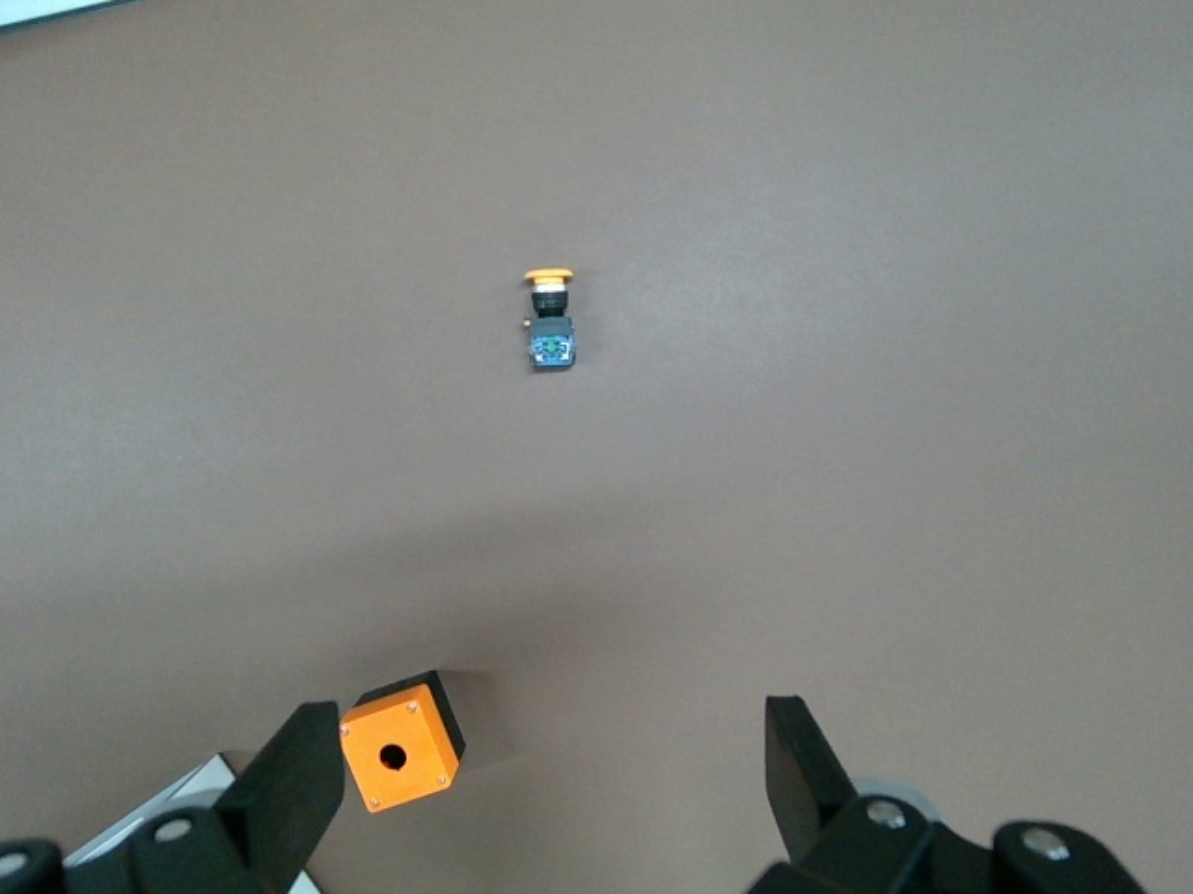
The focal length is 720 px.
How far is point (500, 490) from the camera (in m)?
0.61
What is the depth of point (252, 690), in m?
0.63
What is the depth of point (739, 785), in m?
0.63
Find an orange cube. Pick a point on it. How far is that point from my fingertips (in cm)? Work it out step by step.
Where the fingertips would meet: at (553, 712), depth ≈ 16.4 cm
Orange cube: at (401, 744), depth ≈ 56.9 cm
Forward = object depth − fingertip depth = 56.9 − 16.4 = 40.5 cm
Right of the fingertips ≈ -14.7 cm
Down from the fingertips ≈ 17.4 cm
Total distance = √(forward² + right² + down²) = √(40.5² + (-14.7)² + 17.4²) = 46.5 cm
